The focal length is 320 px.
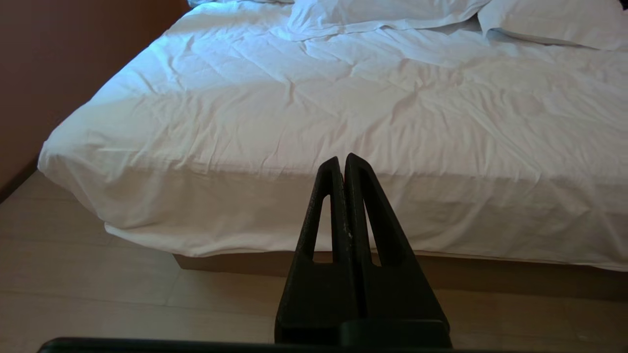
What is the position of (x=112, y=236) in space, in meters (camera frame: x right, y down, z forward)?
(-0.781, 0.219, 1.282)

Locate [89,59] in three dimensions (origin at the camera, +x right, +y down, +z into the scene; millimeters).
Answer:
(-1224, -694, 1798)

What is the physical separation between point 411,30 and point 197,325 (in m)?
1.20

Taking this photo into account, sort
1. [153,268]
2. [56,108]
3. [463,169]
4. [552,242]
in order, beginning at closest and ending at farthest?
[463,169]
[552,242]
[153,268]
[56,108]

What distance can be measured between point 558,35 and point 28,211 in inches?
83.70

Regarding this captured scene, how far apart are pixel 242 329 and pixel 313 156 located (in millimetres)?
659

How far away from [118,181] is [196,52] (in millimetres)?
480

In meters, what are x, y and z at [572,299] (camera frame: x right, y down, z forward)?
(0.831, 0.367, 0.969)

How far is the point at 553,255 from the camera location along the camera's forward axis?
695 millimetres

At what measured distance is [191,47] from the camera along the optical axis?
100.4cm

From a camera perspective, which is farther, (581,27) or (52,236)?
(52,236)

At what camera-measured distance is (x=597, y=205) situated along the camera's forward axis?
59.3cm

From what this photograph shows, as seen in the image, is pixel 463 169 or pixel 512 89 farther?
pixel 512 89

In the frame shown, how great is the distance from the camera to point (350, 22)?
1.08 meters

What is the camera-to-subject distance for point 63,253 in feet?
4.14

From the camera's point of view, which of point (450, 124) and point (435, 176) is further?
point (450, 124)

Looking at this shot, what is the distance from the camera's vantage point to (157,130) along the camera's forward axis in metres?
0.70

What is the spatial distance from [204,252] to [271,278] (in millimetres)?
360

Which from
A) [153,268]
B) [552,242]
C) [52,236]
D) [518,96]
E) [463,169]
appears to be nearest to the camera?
[463,169]

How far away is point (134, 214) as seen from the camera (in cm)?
77.9

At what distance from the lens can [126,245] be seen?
124.9 cm

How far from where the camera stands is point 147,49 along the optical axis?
992mm

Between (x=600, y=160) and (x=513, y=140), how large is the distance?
0.501 ft
